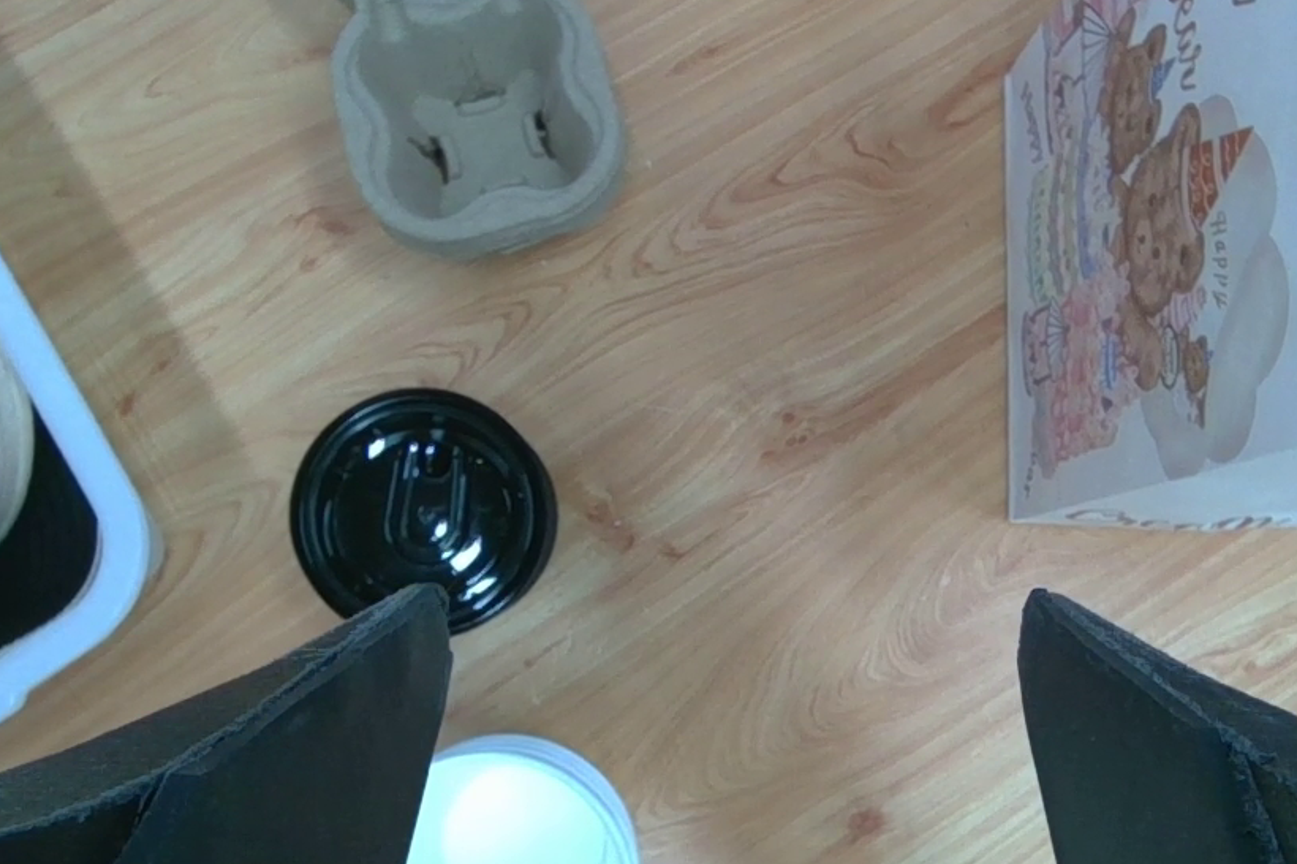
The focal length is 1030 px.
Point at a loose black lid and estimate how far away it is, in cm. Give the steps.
Pixel: (423, 508)
Opposite edges: (293, 487), (556, 528)
Size in pixels = sqrt((556 - 293)^2 + (528 - 487)^2) = 266 px
Physical size ≈ 9.2 cm
Depth = focal length * physical size / size in pixels = 1030 * 9.2 / 266 = 35.6 cm
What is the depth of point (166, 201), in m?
0.448
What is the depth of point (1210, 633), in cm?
45.8
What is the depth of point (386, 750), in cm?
12.1
